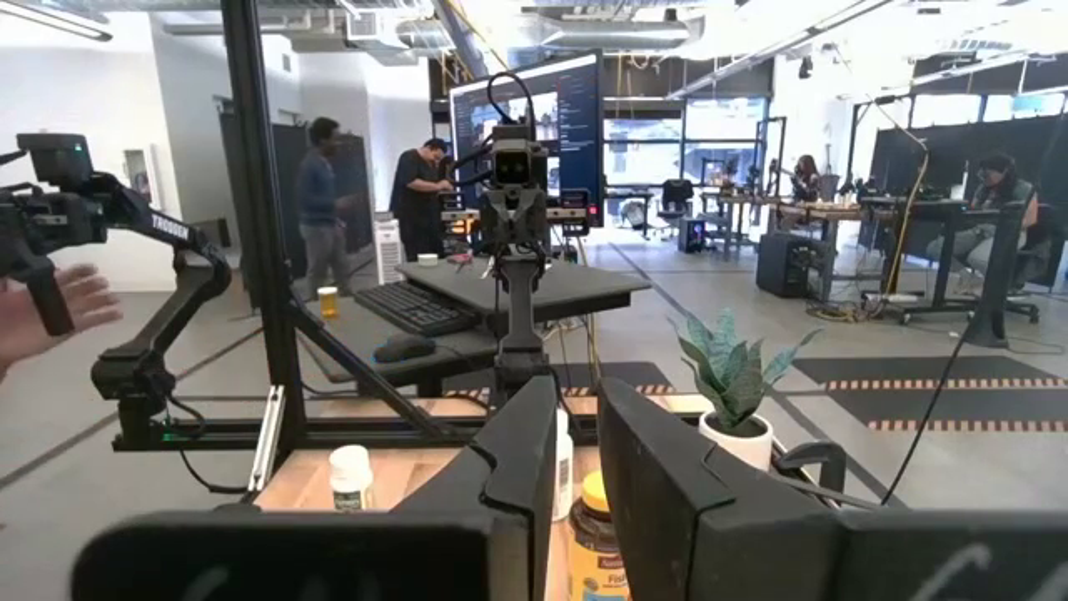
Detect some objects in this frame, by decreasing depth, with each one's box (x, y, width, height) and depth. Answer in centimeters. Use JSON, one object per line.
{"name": "black computer tower", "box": [678, 219, 28, 35], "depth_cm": 574.0}
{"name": "black office chair", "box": [657, 179, 37, 58], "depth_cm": 551.7}
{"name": "black computer tower", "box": [756, 232, 60, 67], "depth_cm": 477.5}
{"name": "black office chair", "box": [1006, 204, 60, 118], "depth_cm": 408.0}
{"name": "yellow cup", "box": [317, 287, 22, 32], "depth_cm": 130.7}
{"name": "black keyboard", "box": [354, 282, 128, 55], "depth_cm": 126.8}
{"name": "black computer mouse", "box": [374, 334, 62, 30], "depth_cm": 103.0}
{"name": "potted succulent plant", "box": [673, 311, 146, 160], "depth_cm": 70.7}
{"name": "white pill bottle", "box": [329, 446, 45, 67], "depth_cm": 63.1}

